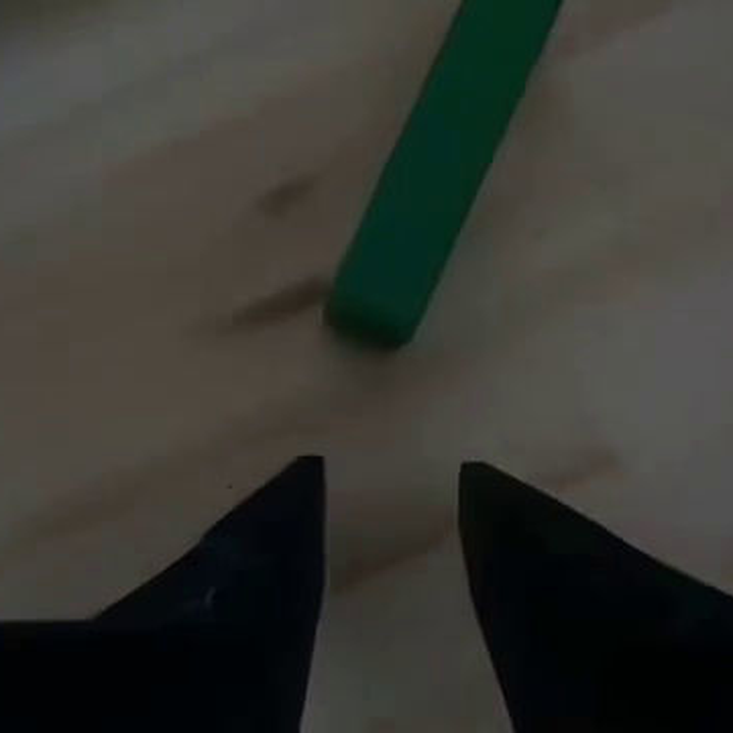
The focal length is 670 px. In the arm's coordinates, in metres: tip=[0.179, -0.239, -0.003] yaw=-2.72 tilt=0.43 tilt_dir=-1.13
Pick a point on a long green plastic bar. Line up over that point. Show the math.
Long green plastic bar: at (448, 157)
Spot straight below the gripper: (393, 476)
Gap right in the image ~ 0.008 m
Gap up in the image ~ 0.055 m
Image right, in the arm's axes = (cos(yaw), sin(yaw)) = (cos(-2.72), sin(-2.72)) = (-0.912, -0.409)
Image up, in the arm's axes = (-sin(yaw), cos(yaw)) = (0.409, -0.912)
Move = gap right * image right + gap up * image up = 0.008 * (-0.912, -0.409) + 0.055 * (0.409, -0.912) = (0.015, -0.053) m
New position = tip + move = (0.179, -0.239) + (0.015, -0.053) = (0.194, -0.292) m
Distance to move = sqrt(0.015**2 + (-0.053)**2) = 0.055 m
Lined up to begin with (within 0.02 m)? 0.055 >= 0.02, so no
